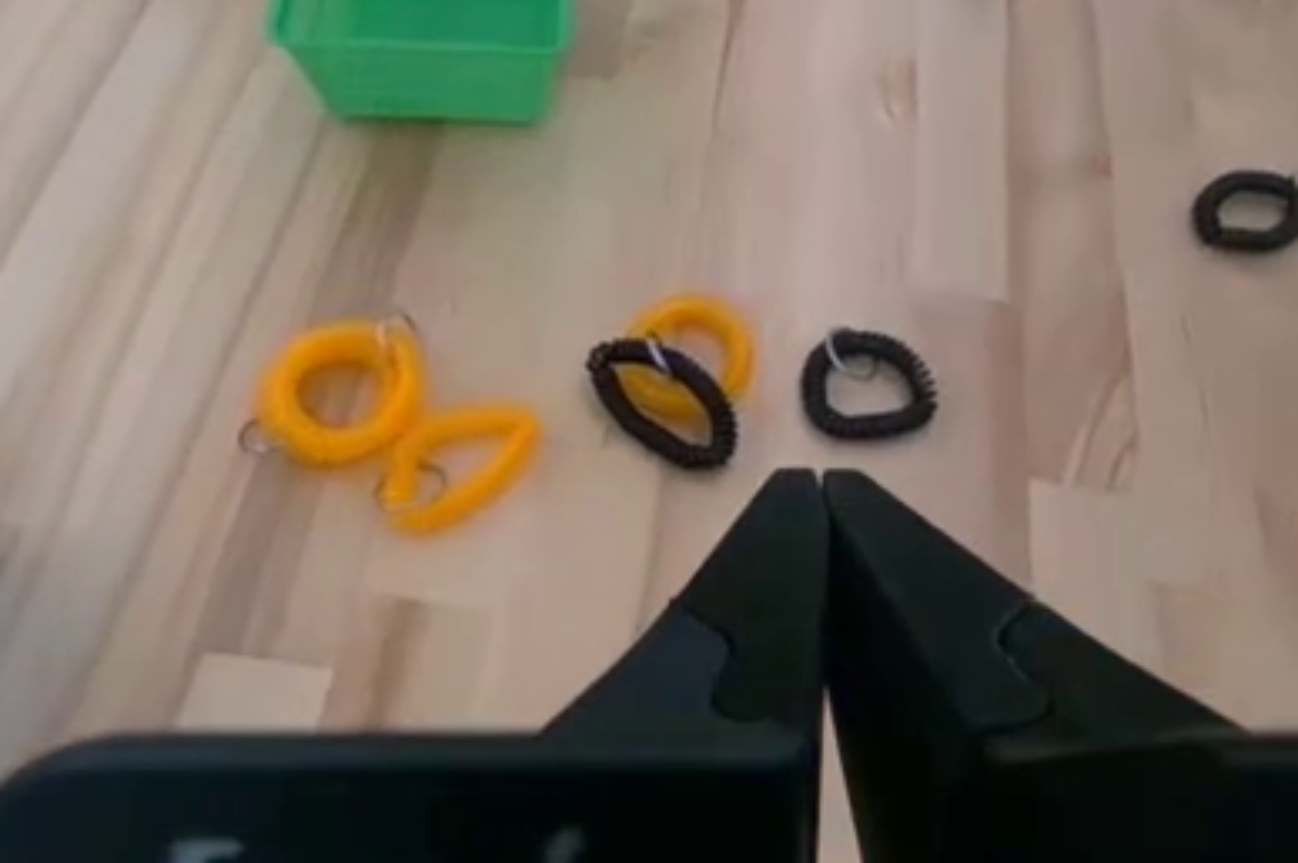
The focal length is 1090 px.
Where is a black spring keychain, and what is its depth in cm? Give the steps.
Position in the image: (690, 456)
Edges: (606, 341), (729, 464)
Apparent size = √((729 − 606)² + (464 − 341)²) = 174 px
Physical size ≈ 6.4 cm
Depth = focal length × physical size / apparent size = 1090 × 6.4 / 174 = 40.1 cm
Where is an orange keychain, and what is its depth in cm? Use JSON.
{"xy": [690, 312], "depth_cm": 42.4}
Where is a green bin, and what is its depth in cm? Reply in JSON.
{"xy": [423, 5], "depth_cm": 49.4}
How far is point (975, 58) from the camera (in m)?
0.527
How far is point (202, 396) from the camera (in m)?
0.388
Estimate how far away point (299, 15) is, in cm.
44.2
